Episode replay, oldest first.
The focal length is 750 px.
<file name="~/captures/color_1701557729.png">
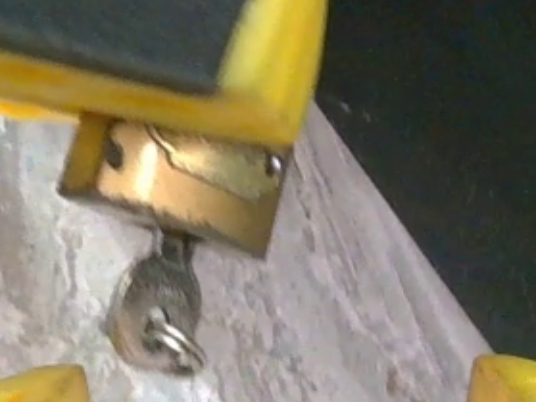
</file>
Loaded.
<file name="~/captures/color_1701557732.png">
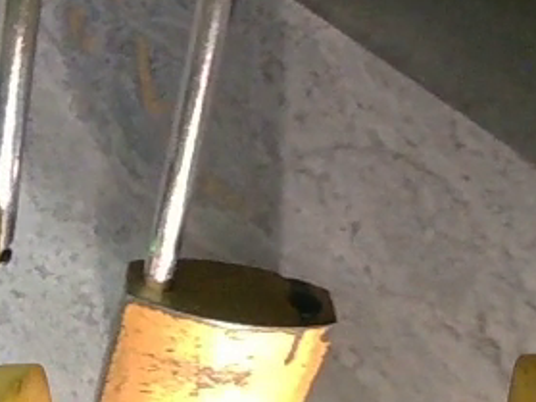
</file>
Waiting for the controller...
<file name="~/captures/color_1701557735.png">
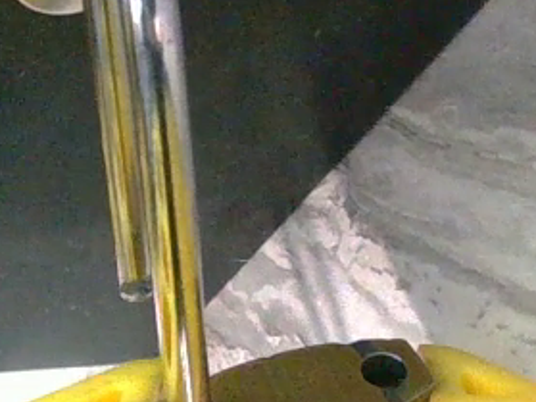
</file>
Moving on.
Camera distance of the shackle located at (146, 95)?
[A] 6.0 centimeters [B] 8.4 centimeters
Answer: [A] 6.0 centimeters
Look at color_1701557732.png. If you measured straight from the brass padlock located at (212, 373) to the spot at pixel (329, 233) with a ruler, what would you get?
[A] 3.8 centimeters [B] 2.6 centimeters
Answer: [A] 3.8 centimeters
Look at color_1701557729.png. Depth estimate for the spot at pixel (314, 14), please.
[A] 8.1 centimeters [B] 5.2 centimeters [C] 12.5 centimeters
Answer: [A] 8.1 centimeters
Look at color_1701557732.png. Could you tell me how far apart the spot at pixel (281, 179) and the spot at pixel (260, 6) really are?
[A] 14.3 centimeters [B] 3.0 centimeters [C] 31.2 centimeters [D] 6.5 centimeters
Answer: [B] 3.0 centimeters
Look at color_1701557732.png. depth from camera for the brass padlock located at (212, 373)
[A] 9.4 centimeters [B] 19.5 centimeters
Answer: [A] 9.4 centimeters
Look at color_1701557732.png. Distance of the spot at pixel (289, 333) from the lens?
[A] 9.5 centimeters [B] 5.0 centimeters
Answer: [A] 9.5 centimeters
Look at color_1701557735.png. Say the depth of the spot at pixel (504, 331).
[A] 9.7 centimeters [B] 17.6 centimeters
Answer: [A] 9.7 centimeters
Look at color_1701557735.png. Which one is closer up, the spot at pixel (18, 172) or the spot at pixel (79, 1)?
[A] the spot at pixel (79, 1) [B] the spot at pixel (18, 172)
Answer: [A] the spot at pixel (79, 1)
